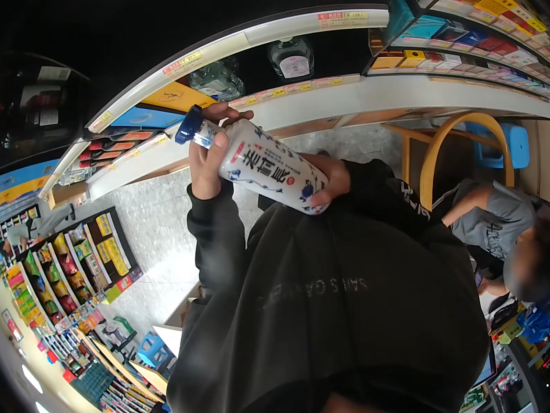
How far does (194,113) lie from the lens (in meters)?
0.217

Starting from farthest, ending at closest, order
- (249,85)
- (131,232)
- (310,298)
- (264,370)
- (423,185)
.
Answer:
(131,232) > (423,185) > (249,85) > (310,298) > (264,370)

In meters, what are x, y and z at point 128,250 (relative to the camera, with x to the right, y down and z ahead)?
(-1.554, 0.450, 1.796)

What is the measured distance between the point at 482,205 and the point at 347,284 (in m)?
0.766

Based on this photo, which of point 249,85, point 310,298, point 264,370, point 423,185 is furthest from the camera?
point 423,185

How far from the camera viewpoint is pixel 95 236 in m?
1.518

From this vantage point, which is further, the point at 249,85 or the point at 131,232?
the point at 131,232

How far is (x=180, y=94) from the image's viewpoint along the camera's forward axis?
15.01 inches

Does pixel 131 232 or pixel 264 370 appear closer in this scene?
pixel 264 370

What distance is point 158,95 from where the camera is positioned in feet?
1.131

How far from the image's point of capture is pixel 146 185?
1.602m

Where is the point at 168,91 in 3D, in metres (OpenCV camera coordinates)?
(-0.224, -0.235, 0.349)

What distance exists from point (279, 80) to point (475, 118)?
0.703 metres

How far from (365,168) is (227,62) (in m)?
0.392

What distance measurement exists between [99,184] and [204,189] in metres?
0.827

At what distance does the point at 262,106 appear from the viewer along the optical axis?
51.4cm

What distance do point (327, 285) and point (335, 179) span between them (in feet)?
0.553

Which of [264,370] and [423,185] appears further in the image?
[423,185]

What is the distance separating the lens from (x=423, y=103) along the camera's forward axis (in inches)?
17.52

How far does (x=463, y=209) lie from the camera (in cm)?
62.4

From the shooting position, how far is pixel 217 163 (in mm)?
236

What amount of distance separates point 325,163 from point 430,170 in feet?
1.716

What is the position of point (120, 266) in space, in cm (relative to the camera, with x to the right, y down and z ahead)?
(-157.7, 59.7, 164.6)
